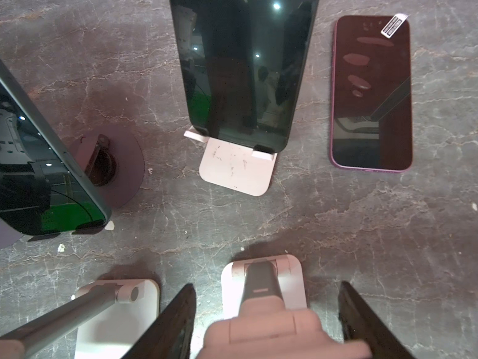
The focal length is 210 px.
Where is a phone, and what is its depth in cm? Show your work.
Pixel: (372, 100)
Opposite edges: (371, 170), (372, 16)
Apparent size = √((372 − 371)² + (170 − 16)²) = 154 px
Actual size ≈ 14.9 cm
Depth = focal length × actual size / apparent size = 210 × 14.9 / 154 = 20.3 cm
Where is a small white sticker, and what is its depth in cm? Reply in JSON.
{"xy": [399, 18], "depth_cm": 20.6}
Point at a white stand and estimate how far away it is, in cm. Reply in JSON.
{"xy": [236, 167], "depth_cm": 19.1}
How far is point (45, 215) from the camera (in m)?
0.150
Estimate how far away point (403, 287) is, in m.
0.170
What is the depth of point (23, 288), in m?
0.188
